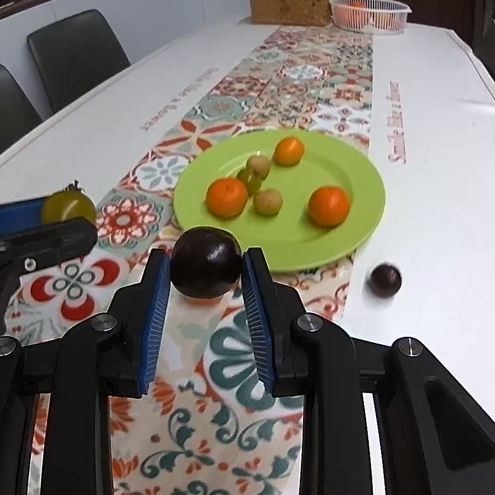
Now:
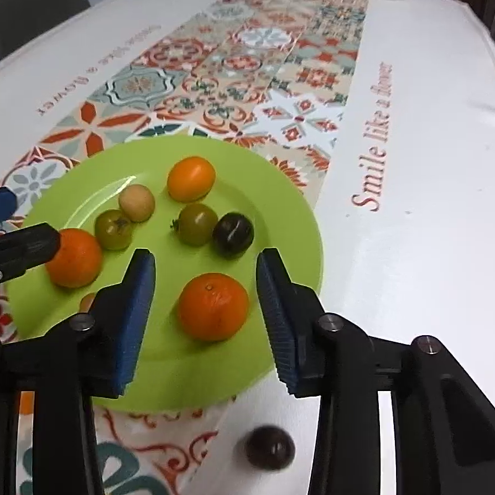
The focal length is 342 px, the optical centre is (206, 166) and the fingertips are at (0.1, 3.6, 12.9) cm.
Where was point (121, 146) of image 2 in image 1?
[226, 143]
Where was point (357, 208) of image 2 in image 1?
[394, 163]
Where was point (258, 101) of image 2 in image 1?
[312, 111]
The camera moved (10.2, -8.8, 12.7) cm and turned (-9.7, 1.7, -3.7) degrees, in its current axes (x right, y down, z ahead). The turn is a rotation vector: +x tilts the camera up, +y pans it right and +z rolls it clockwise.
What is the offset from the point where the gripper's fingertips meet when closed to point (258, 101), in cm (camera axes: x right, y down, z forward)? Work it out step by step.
In image 1: (312, 111)
Lens distortion: too large to triangulate
Depth by eye ≈ 36.5 cm
Right of the camera = (x − centre x) × depth / focal length = (258 − 206) × 36.5 / 342 = 5.5 cm
Down from the camera = (y − centre y) × depth / focal length = (101 − 166) × 36.5 / 342 = -6.9 cm
From the fingertips = (right, down, depth) − fingertips = (5.5, -6.9, 36.5) − (0.1, 3.6, 12.9) = (5.4, -10.5, 23.6) cm
Between the fingers? no
